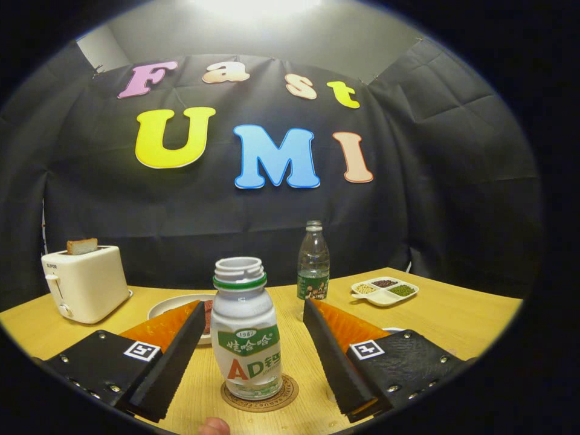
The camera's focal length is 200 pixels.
Can you tell how far the bottle @ (x=246, y=329) is from the camera in centimeters? Digits only.
Answer: 10.8
What's the camera depth reading for pixel (x=412, y=170) in centimeters? Digits only.
Answer: 96.8
I need to know which of pixel (x=230, y=342) and pixel (x=231, y=222) is farther from the camera.
Answer: pixel (x=231, y=222)
Estimate how far from the lens pixel (x=153, y=269) is. In centimeters, please. Digits only.
Answer: 54.3
depth from camera for pixel (x=226, y=77)
In centimeters, please. Digits only.
Answer: 72.0
Next: depth of pixel (x=347, y=188) minus depth of pixel (x=207, y=215). In centimeters, please. Digits only.
Answer: 26.9
What's the spatial distance between pixel (x=347, y=188) and the bottle @ (x=246, y=329) in centimeters? Digits only.
Answer: 89.0
distance pixel (x=153, y=269) and pixel (x=226, y=77)
In centimeters, please. Digits only.
Answer: 105.9
